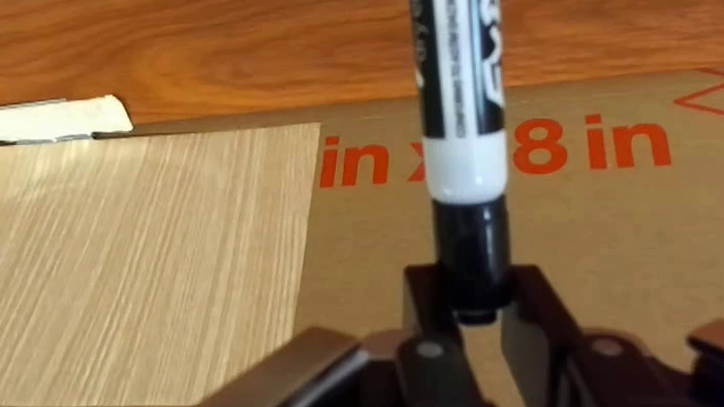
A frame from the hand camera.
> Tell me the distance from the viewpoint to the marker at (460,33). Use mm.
141 millimetres
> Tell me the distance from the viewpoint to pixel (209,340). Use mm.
324 millimetres
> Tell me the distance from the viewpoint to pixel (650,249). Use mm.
302 millimetres
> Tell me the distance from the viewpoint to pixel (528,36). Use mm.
329 millimetres
